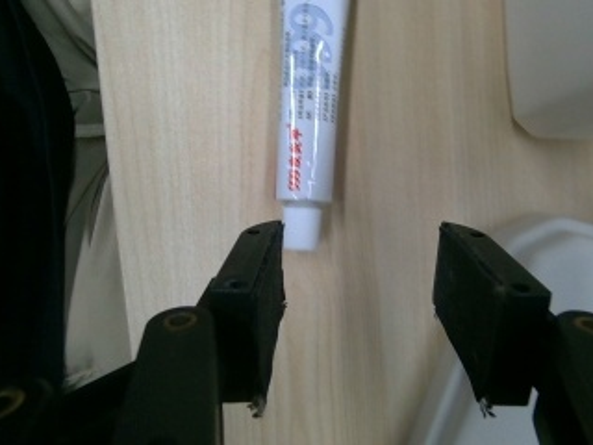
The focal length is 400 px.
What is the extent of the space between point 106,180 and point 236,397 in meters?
0.228

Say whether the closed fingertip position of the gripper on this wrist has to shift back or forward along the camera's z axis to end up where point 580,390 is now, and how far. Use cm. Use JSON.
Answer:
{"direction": "back", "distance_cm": 6.0}

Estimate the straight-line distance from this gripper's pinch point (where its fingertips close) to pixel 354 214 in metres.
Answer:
0.055

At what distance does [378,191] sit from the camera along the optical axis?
16.4 cm

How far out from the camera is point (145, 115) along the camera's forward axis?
0.169 meters

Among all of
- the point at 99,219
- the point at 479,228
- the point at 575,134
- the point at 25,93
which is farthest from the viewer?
the point at 99,219

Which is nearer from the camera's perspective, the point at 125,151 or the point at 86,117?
the point at 125,151

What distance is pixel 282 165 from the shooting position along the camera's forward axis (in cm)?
14.8

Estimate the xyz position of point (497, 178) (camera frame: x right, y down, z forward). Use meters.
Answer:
(0.082, -0.018, 0.160)

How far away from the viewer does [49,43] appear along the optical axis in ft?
0.852

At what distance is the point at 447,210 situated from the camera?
0.162 meters

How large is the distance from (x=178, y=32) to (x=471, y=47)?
0.118m

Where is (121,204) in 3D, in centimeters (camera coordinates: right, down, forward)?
(-7.3, -0.7, 17.2)

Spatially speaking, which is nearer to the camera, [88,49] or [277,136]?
[277,136]

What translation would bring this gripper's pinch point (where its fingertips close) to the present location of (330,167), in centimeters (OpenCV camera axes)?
(-0.3, -2.7, 3.9)

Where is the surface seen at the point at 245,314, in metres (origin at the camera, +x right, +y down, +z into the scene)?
(-0.009, 0.016, 0.071)

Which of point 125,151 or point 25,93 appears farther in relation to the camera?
point 25,93

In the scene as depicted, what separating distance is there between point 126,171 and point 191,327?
0.124 metres

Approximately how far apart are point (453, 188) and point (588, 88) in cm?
6.1

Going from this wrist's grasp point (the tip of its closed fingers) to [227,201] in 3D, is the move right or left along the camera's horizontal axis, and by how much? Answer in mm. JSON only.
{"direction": "left", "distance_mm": 44}

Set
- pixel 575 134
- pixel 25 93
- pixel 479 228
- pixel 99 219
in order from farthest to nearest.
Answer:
1. pixel 99 219
2. pixel 25 93
3. pixel 479 228
4. pixel 575 134

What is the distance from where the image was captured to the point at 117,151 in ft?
0.560

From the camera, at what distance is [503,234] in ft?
0.526

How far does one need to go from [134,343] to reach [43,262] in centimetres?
10.8

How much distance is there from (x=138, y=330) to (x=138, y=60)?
0.370 feet

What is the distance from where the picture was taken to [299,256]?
168 millimetres

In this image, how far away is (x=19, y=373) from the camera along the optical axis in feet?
0.840
